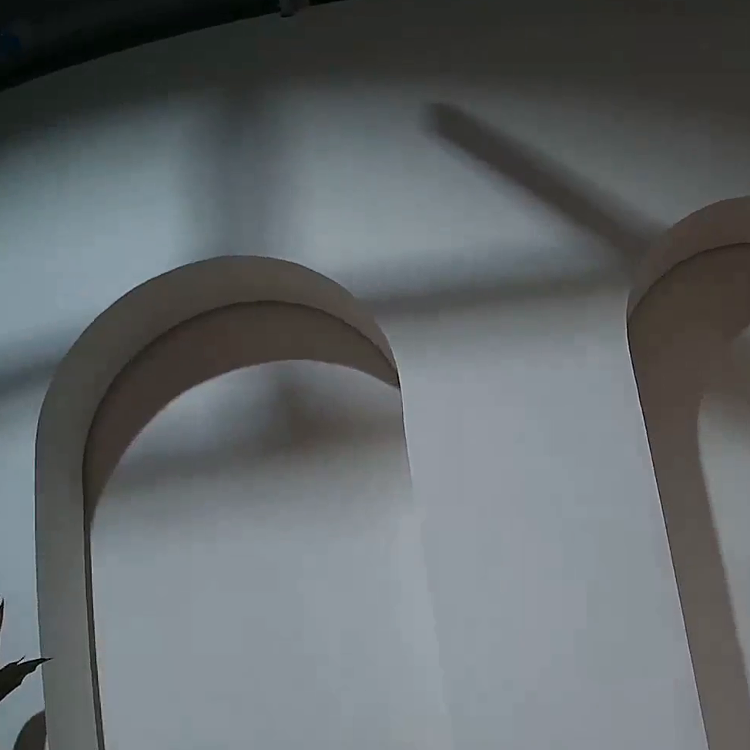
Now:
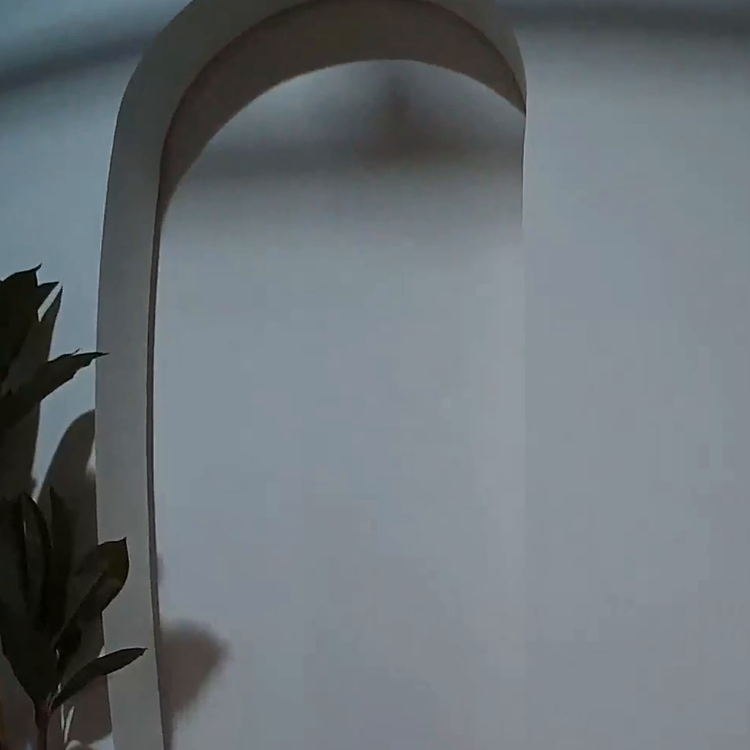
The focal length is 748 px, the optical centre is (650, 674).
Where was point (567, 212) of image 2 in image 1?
[450, 472]
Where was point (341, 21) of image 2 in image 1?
[228, 331]
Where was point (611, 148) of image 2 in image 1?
[480, 412]
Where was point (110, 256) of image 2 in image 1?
[43, 567]
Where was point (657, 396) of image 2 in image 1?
[558, 614]
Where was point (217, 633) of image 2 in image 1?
out of view
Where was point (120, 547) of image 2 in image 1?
out of view
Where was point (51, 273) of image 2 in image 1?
out of view
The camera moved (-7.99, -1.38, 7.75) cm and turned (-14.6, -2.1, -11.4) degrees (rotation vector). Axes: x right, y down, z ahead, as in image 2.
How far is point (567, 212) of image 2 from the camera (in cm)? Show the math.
Match in image 1: (450, 472)
Lens distortion: too large to triangulate
Depth by eye ≈ 129.0 cm
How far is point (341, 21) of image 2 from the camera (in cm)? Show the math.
Match in image 1: (228, 331)
Lens distortion: too large to triangulate
Depth by eye ≈ 135.8 cm
